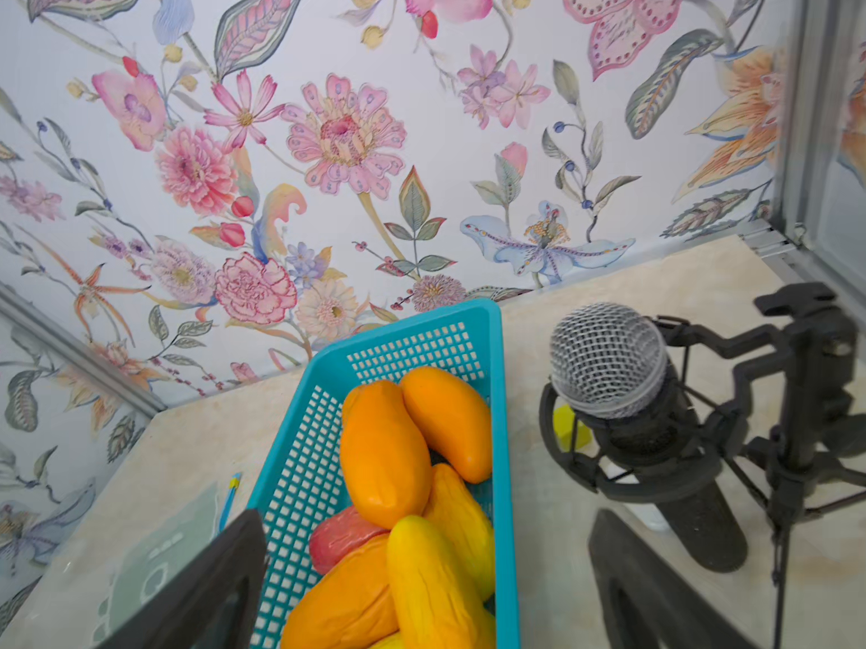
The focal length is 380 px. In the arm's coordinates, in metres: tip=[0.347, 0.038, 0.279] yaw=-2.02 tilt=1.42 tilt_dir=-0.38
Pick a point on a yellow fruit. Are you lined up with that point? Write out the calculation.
Yellow fruit: at (447, 407)
Spot straight below the gripper: below the image
Offset right in the image ≈ -0.073 m
Offset up in the image ≈ 0.223 m
Image right, in the arm's axes = (cos(yaw), sin(yaw)) = (cos(-2.02), sin(-2.02)) = (-0.434, -0.901)
Image up, in the arm's axes = (-sin(yaw), cos(yaw)) = (0.901, -0.434)
Move = offset right × image right + offset up × image up = -0.073 × (-0.434, -0.901) + 0.223 × (0.901, -0.434) = (0.233, -0.031) m
Target = tip + move = (0.347, 0.038) + (0.233, -0.031) = (0.580, 0.007) m
Length of the move = √(0.233² + (-0.031)²) = 0.235 m
Lined up (within 0.02 m)? 0.235 ≥ 0.02, so no
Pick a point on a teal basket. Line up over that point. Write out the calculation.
Teal basket: at (451, 339)
Spot straight below the gripper: below the image
Offset right in the image ≈ -0.061 m
Offset up in the image ≈ 0.308 m
Image right, in the arm's axes = (cos(yaw), sin(yaw)) = (cos(-2.02), sin(-2.02)) = (-0.434, -0.901)
Image up, in the arm's axes = (-sin(yaw), cos(yaw)) = (0.901, -0.434)
Move = offset right × image right + offset up × image up = -0.061 × (-0.434, -0.901) + 0.308 × (0.901, -0.434) = (0.304, -0.079) m
Target = tip + move = (0.347, 0.038) + (0.304, -0.079) = (0.651, -0.041) m
Length of the move = √(0.304² + (-0.079)²) = 0.314 m
Already lined up (within 0.02 m)? 0.314 ≥ 0.02, so no
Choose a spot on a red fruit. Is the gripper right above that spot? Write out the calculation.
Red fruit: at (342, 533)
Spot straight below the gripper: below the image
Offset right in the image ≈ -0.194 m
Offset up in the image ≈ 0.132 m
Image right, in the arm's axes = (cos(yaw), sin(yaw)) = (cos(-2.02), sin(-2.02)) = (-0.434, -0.901)
Image up, in the arm's axes = (-sin(yaw), cos(yaw)) = (0.901, -0.434)
Move = offset right × image right + offset up × image up = -0.194 × (-0.434, -0.901) + 0.132 × (0.901, -0.434) = (0.203, 0.118) m
Target = tip + move = (0.347, 0.038) + (0.203, 0.118) = (0.550, 0.156) m
Length of the move = √(0.203² + 0.118²) = 0.235 m
Lined up (within 0.02 m)? 0.235 ≥ 0.02, so no
